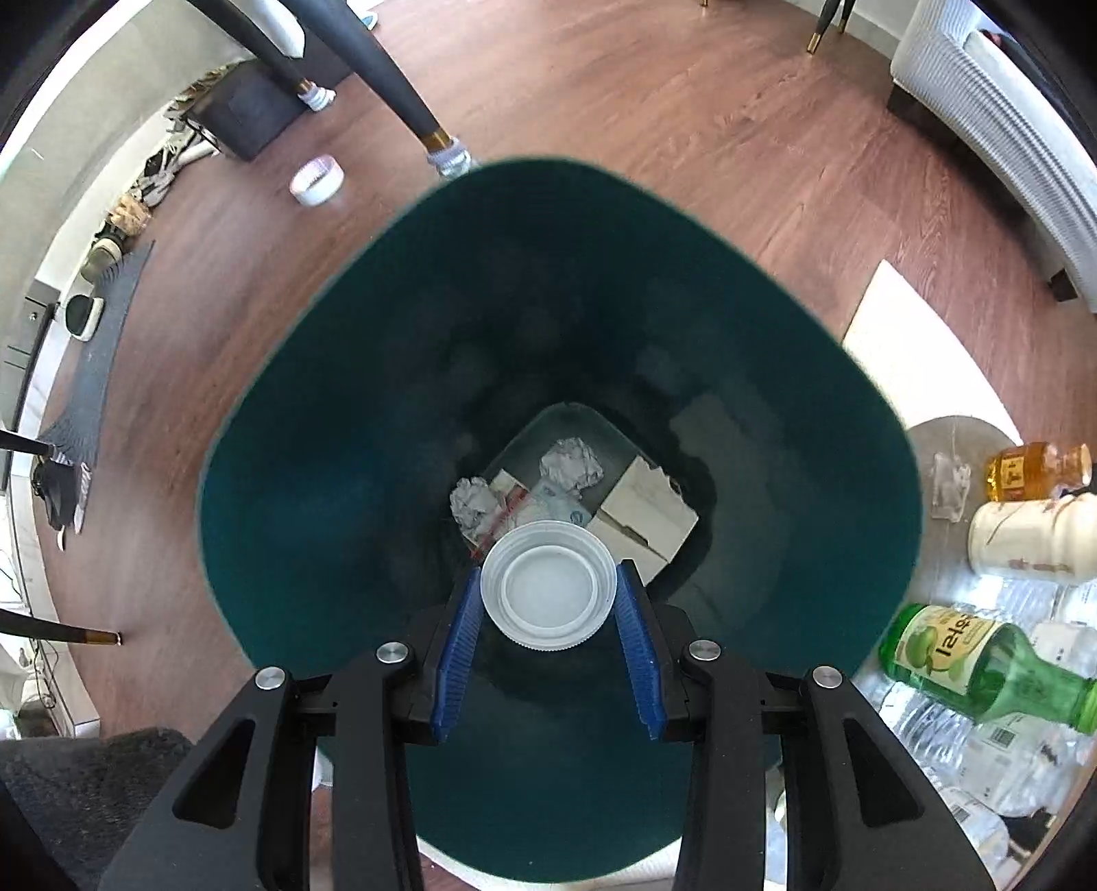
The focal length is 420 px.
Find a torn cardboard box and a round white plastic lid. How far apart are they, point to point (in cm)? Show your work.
Torn cardboard box: pixel (652, 511), depth ≈ 34.1 cm
Round white plastic lid: pixel (547, 581), depth ≈ 12.3 cm
Offset in the image plane ≈ 8.7 cm
Depth offset = 34.1 − 12.3 = 21.8 cm
Straight-line distance = √(offset in the image plane² + depth offset²) = √(8.7² + 21.8²) = 23.5 cm
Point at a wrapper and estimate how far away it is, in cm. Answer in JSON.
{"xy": [549, 499], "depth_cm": 35.3}
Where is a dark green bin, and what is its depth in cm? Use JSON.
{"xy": [330, 480], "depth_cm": 19.8}
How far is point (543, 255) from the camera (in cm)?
17.8
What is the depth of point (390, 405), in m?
0.212
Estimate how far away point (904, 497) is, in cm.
10.2
